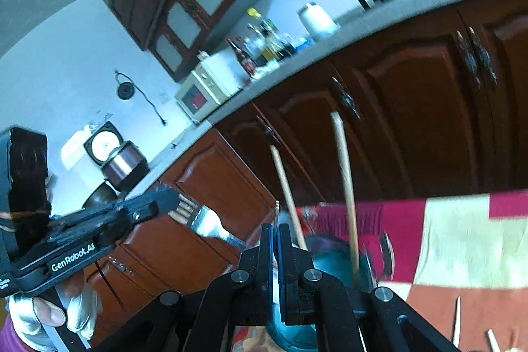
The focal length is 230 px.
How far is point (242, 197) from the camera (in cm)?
128.3
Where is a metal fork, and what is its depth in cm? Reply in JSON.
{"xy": [196, 216], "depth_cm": 18.8}
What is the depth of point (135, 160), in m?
1.030
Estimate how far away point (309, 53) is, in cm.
58.3
